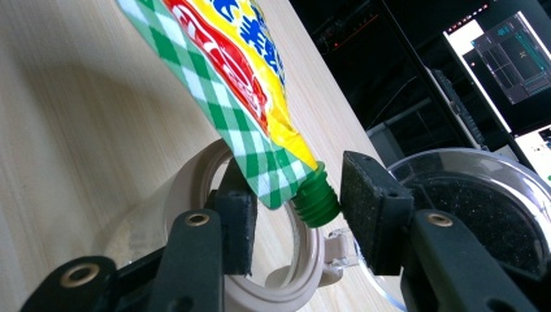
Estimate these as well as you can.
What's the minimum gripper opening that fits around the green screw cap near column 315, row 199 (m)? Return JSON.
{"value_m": 0.014}
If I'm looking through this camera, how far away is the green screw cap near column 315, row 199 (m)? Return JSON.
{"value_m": 0.094}
